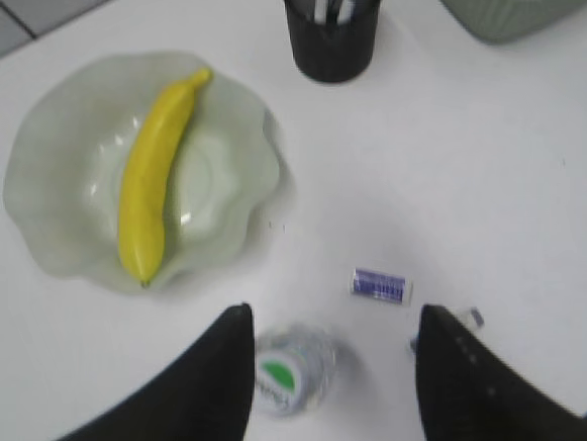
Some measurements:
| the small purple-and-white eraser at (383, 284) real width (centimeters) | 2.3 |
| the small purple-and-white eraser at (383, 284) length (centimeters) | 5.3 |
